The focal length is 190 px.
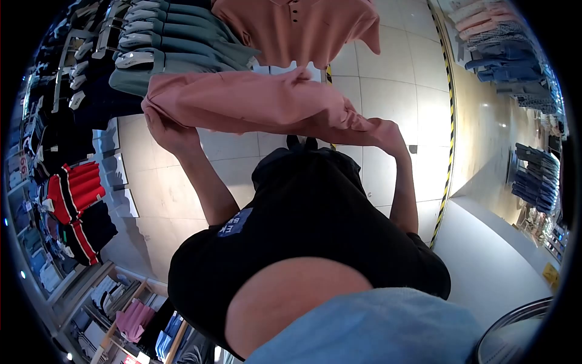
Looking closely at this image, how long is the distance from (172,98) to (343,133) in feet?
1.438

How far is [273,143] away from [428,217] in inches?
86.13

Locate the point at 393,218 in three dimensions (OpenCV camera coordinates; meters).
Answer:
(0.290, 0.094, 0.456)

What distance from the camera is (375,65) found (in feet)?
3.777

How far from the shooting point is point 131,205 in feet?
4.912

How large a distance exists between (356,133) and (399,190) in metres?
0.199

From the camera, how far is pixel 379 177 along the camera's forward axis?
1473mm

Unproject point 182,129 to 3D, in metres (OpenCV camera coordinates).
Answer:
(-0.199, -0.103, 0.296)

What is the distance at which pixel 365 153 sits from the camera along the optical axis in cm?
138.5

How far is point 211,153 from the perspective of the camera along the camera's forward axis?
141.1cm

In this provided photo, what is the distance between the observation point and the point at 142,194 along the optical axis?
150.1cm

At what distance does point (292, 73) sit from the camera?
1.075 feet

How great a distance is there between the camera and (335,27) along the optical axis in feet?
1.337

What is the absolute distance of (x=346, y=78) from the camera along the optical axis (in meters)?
1.283

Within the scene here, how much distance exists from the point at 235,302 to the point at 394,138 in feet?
1.636

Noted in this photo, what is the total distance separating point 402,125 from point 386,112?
171 mm

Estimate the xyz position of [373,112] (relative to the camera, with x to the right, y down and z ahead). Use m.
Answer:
(0.704, -0.604, 1.368)
